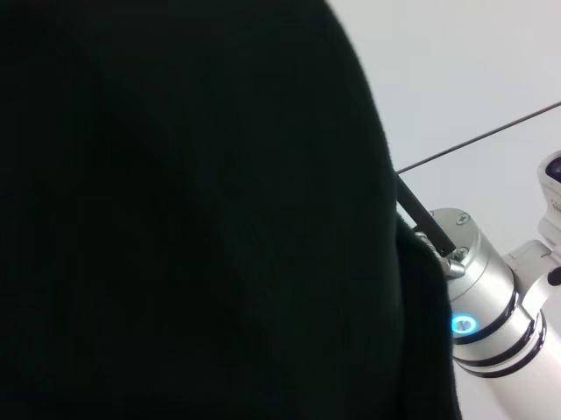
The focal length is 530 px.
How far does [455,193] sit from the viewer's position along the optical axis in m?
0.640

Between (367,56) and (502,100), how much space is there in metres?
0.168

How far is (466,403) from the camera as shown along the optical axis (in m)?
0.661

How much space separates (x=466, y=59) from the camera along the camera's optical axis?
0.636 meters

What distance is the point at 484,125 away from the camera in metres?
0.630

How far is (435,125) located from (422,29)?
11.8 cm

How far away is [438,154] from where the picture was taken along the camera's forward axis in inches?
25.38

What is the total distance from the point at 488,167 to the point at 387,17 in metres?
0.221

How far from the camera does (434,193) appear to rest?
0.647m

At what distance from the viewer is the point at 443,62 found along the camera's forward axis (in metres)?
0.644

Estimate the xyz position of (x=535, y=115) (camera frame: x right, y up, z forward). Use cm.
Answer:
(29.7, 11.1, 61.5)

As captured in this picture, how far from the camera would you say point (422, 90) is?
0.651 m

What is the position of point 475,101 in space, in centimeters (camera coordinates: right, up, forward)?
(23.6, 13.1, 63.3)

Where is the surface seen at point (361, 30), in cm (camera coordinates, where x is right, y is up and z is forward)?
(10.9, 23.0, 67.4)

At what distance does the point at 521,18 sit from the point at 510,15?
13 millimetres

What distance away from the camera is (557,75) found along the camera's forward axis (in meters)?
0.609

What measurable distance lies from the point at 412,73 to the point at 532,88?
135 mm

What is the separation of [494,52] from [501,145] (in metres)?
0.110
